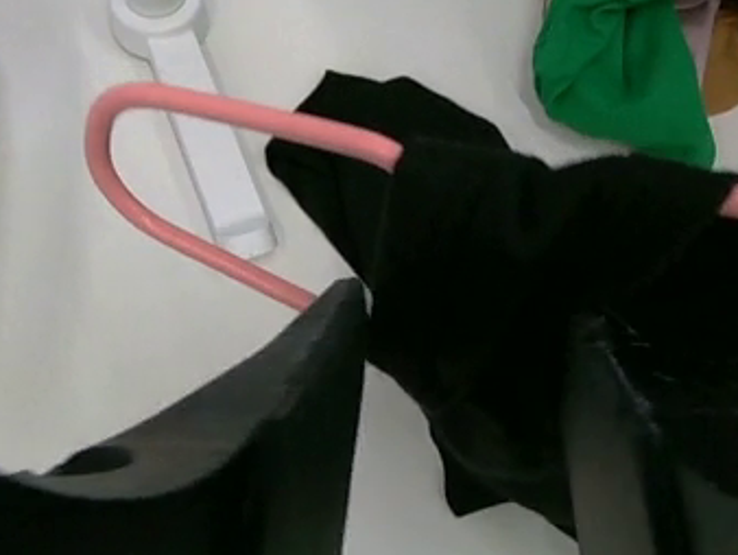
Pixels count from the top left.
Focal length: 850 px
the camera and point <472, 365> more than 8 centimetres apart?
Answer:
yes
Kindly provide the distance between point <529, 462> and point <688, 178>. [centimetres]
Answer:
6.9
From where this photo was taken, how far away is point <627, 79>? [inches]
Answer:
19.9
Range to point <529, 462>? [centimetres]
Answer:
15.8
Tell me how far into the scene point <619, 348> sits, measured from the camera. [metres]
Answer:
0.110
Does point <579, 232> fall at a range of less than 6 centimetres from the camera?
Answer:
no
